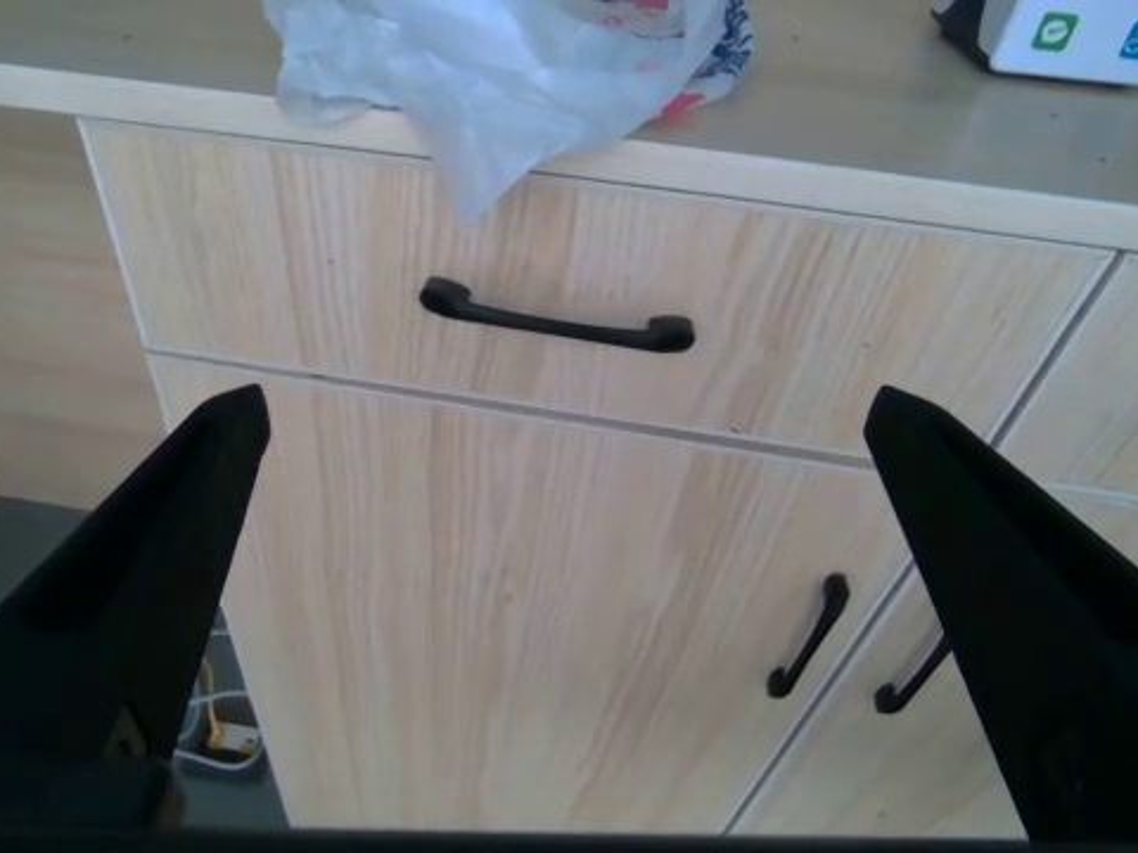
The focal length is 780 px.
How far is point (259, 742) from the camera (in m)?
1.057
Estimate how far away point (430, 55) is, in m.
0.269
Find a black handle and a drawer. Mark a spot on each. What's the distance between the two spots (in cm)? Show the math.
Black handle: pixel (667, 335), depth ≈ 35.4 cm
Drawer: pixel (288, 240), depth ≈ 36.3 cm
Gap across the image ≈ 18.1 cm
Depth gap = 36.3 - 35.4 = 0.9 cm
Straight-line distance = √(gap across the image² + depth gap²) = √(18.1² + 0.9²) = 18.1 cm
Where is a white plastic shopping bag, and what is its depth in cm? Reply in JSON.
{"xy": [525, 81], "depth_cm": 27.1}
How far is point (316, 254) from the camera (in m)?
0.366
